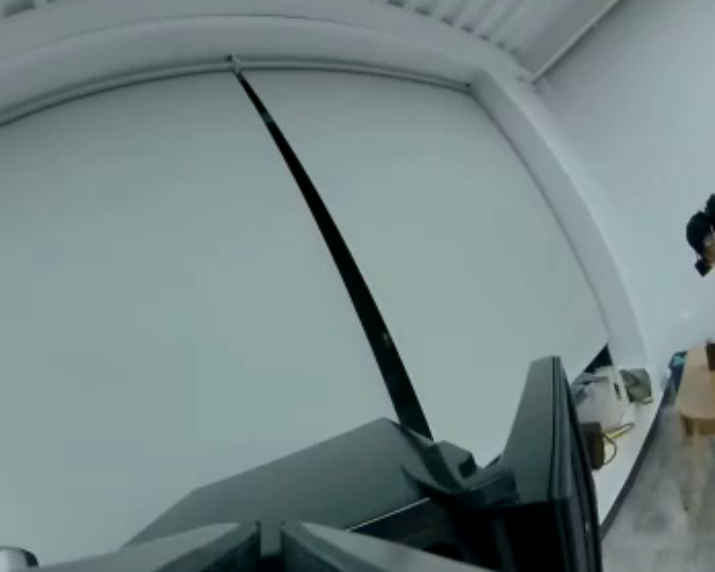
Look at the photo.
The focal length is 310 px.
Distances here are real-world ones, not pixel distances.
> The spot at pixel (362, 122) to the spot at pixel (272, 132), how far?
I'd say 49.0cm.
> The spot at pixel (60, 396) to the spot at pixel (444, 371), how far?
I'd say 124.4cm.
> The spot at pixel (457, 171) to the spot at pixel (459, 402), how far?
I'd say 120.6cm.
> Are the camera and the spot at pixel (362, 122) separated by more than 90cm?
yes
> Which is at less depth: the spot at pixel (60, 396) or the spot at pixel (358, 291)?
The spot at pixel (60, 396) is closer to the camera.
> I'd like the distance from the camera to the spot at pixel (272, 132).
Estimated at 126.5cm.
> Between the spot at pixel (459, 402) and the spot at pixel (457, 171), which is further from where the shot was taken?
The spot at pixel (457, 171) is the farther one.
